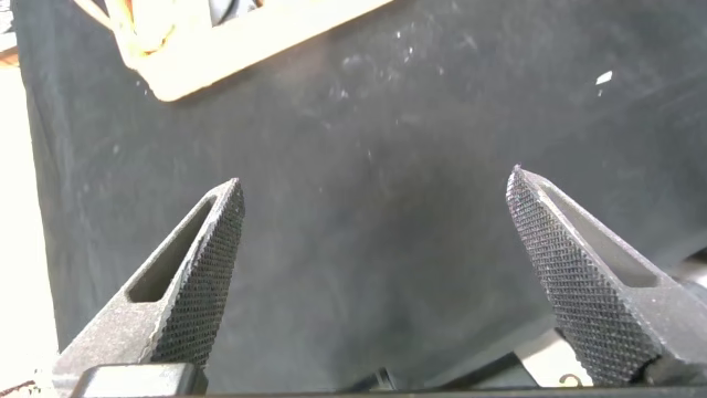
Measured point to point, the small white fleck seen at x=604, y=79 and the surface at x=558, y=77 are 0.05m apart.
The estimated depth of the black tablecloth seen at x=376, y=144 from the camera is 0.43m.
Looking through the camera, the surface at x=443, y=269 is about 0.36m away.
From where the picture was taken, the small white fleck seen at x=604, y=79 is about 0.43m away.
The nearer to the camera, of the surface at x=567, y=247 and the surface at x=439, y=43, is the surface at x=567, y=247.
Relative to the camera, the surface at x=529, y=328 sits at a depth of 0.34m.
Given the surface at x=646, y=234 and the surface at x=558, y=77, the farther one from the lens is the surface at x=558, y=77.
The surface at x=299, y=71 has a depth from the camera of 0.49m.
